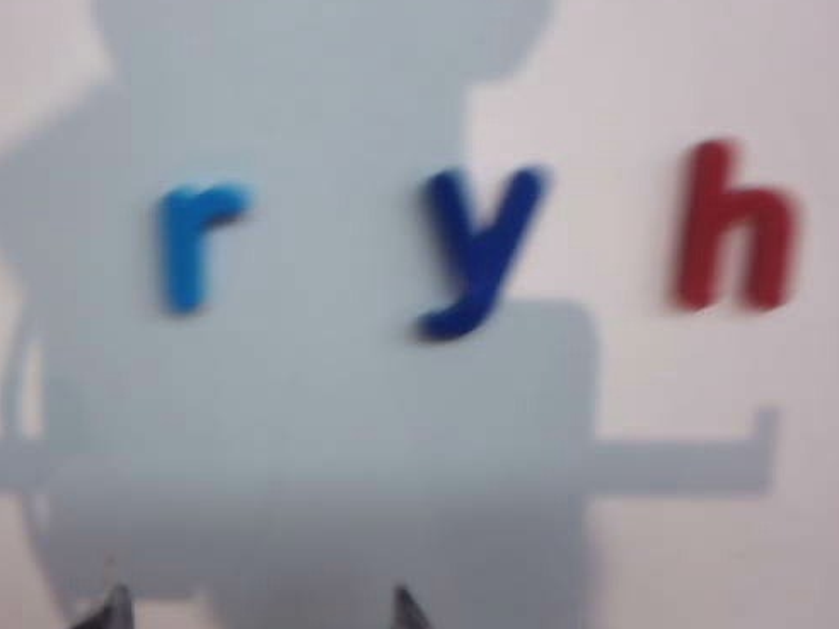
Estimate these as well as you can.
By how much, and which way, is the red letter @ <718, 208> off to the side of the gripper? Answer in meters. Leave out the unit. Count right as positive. +0.083
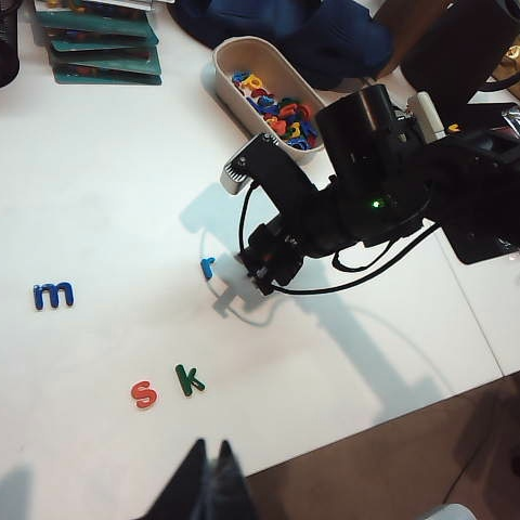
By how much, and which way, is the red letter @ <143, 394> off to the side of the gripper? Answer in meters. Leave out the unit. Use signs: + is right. -0.102
